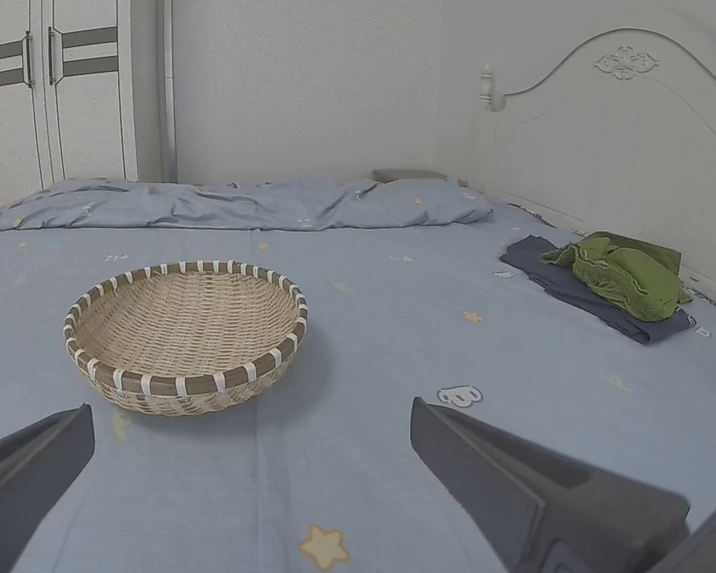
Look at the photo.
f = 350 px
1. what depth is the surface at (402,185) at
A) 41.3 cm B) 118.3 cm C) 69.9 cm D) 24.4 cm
B) 118.3 cm
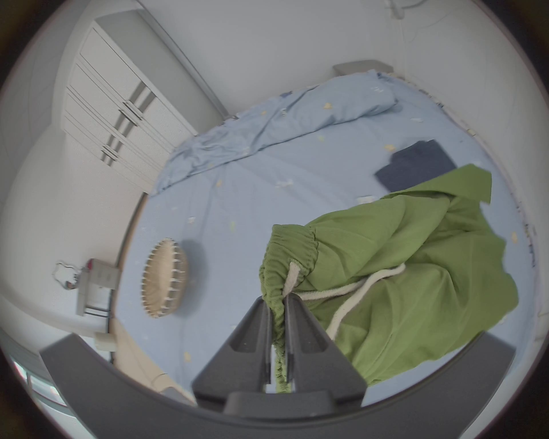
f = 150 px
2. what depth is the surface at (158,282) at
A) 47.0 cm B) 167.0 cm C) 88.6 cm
A) 47.0 cm
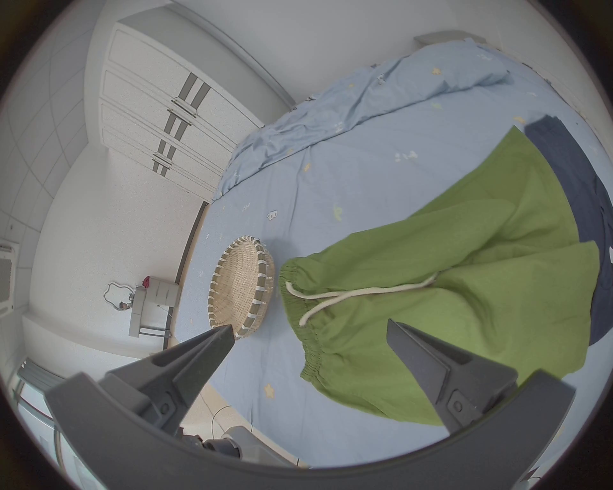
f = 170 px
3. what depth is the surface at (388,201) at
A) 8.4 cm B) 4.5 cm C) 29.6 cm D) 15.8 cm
C) 29.6 cm
